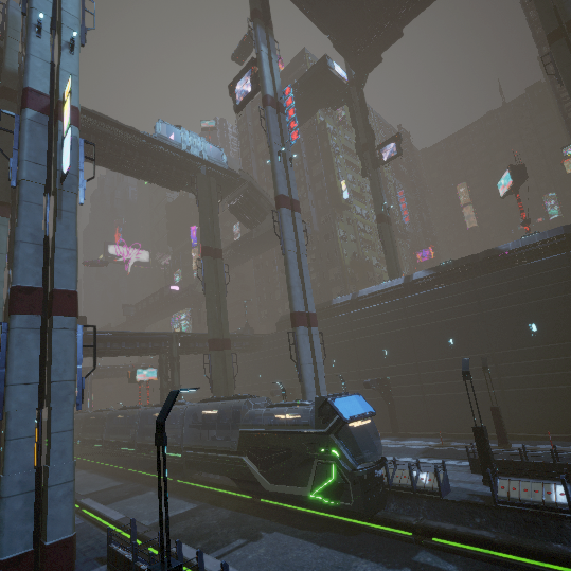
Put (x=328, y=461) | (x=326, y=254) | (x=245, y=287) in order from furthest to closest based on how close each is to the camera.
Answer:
(x=245, y=287)
(x=326, y=254)
(x=328, y=461)

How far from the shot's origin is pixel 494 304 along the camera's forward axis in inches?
1048

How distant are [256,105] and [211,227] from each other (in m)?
47.2

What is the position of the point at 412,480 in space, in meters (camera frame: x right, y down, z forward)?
(5.73, 8.85, 15.00)

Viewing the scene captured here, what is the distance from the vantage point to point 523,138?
79.7m

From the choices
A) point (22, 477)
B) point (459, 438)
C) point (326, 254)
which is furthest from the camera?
point (326, 254)

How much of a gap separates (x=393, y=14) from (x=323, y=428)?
41.3 m

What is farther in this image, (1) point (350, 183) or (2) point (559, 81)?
(1) point (350, 183)

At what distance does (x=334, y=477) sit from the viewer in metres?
14.6

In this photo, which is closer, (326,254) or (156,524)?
(156,524)

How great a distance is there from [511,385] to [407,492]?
15.0m

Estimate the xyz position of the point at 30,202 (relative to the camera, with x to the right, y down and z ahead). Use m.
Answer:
(-10.30, -3.29, 13.54)

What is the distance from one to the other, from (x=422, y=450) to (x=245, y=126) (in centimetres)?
6630

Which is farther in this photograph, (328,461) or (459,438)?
(459,438)

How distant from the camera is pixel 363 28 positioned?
38.3 meters

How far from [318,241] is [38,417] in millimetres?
45881

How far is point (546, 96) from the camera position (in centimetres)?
7662

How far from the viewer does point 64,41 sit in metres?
16.8

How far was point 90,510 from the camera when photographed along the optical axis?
19.2m

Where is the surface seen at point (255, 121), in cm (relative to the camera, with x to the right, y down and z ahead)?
(-611, -3280, 7031)

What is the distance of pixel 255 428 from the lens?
18.0 meters

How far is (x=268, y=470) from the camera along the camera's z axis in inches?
667

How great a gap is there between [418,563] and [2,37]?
133 ft
